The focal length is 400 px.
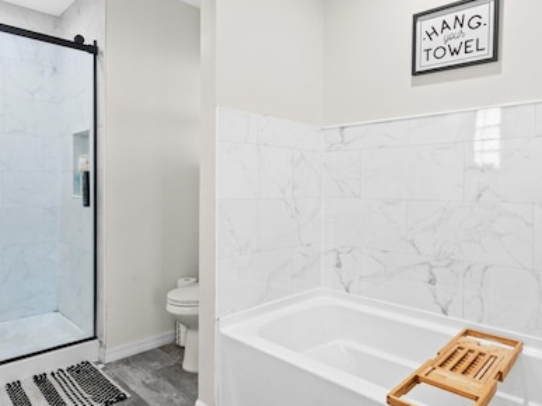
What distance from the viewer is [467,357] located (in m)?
1.63

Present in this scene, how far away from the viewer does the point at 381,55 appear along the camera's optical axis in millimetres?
2221

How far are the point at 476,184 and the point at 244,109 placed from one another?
1.20 metres

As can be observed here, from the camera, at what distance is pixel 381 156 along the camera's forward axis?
2.22 metres

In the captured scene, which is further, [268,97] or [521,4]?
[268,97]

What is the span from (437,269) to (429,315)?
245 mm

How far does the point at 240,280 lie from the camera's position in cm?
206

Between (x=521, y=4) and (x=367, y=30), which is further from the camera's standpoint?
(x=367, y=30)

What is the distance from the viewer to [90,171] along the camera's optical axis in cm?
278

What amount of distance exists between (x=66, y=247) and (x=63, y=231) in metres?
0.12

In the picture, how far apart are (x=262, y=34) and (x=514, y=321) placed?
73.9 inches

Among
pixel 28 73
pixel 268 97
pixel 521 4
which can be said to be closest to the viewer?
pixel 521 4

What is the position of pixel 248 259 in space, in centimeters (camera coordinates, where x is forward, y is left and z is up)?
(210, 12, -30)

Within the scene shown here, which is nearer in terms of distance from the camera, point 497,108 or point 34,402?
point 497,108

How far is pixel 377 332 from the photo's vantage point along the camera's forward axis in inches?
86.2

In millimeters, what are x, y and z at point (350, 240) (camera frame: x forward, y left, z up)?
(2386, -481, -220)

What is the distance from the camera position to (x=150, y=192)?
9.55ft

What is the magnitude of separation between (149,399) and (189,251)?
1165mm

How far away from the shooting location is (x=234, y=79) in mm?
2001

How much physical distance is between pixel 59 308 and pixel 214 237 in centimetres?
178

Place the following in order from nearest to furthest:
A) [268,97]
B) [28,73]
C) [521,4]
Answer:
[521,4] → [268,97] → [28,73]

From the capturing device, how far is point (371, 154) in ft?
7.44

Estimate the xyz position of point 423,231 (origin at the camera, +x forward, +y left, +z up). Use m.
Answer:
(2.07, -0.80, -0.15)
